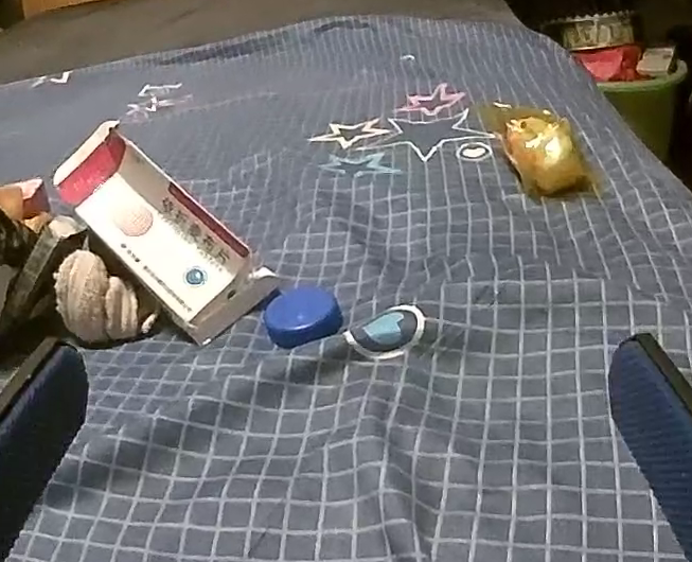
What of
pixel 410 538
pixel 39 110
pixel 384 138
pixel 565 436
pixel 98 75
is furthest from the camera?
pixel 98 75

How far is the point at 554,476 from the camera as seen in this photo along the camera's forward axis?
0.225 m

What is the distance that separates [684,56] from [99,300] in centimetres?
141.2

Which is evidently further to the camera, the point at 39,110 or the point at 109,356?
the point at 39,110

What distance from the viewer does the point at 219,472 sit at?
24.9cm

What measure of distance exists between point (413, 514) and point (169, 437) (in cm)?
10.8

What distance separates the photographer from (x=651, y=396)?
0.319ft

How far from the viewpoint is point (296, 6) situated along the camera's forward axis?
51.73 inches

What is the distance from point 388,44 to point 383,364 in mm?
673

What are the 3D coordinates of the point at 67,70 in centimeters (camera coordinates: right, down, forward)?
(-53.4, -38.1, 110.6)

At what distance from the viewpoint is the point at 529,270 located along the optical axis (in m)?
0.334

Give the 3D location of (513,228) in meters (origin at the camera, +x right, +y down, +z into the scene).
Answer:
(0.100, -0.030, 0.380)

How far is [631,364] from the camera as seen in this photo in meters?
0.105

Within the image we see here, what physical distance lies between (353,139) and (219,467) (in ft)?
1.217

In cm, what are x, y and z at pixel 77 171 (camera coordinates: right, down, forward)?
(-16.1, -6.1, 36.3)

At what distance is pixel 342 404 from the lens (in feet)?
0.882

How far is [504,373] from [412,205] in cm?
17.5

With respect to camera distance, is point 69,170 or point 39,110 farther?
point 39,110

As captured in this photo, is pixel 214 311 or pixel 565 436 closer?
pixel 565 436

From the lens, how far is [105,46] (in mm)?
1257

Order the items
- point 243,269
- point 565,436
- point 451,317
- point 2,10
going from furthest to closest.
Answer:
1. point 2,10
2. point 243,269
3. point 451,317
4. point 565,436

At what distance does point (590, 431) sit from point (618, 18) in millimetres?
1305

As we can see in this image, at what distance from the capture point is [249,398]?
276 mm
